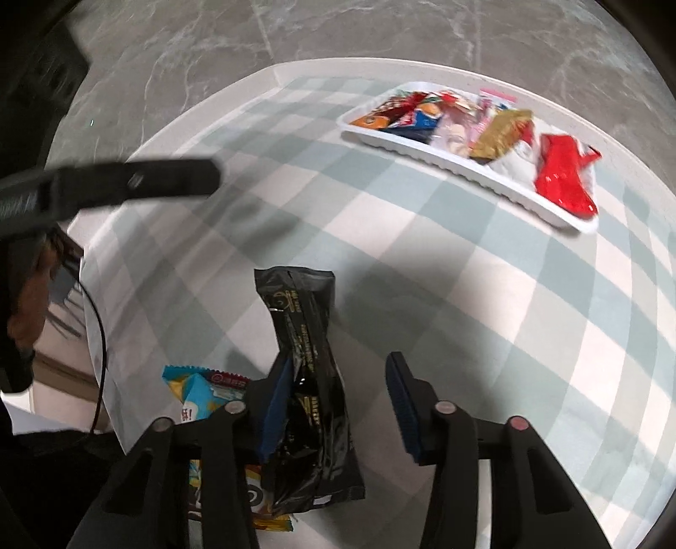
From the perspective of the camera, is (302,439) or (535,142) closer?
(302,439)

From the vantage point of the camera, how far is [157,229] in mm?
253

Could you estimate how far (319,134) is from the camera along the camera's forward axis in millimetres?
275

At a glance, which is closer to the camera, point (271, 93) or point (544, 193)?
point (544, 193)

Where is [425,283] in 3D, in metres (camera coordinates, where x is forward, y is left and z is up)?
(0.159, -0.055, 0.004)

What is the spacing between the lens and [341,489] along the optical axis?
9.1cm

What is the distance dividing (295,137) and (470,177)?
0.219 meters

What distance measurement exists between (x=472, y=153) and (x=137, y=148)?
559 millimetres

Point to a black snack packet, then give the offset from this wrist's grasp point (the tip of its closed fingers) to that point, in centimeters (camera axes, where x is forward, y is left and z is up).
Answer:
(309, 367), offset (-2.9, 1.3, 0.6)

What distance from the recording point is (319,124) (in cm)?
29.1

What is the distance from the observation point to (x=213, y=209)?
24.1 centimetres

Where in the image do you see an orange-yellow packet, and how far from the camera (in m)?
(262, 507), 0.082 m

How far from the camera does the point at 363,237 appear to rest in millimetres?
185

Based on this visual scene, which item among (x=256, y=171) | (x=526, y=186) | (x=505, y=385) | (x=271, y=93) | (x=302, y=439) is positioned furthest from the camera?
(x=271, y=93)

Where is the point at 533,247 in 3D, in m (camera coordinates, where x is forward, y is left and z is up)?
(0.154, -0.149, 0.033)

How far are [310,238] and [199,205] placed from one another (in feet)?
0.522

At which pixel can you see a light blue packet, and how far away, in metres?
[199, 392], 0.101 metres

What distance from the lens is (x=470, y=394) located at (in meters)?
0.121

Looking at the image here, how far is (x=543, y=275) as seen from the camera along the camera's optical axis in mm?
143

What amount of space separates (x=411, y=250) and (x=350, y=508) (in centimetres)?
16.6
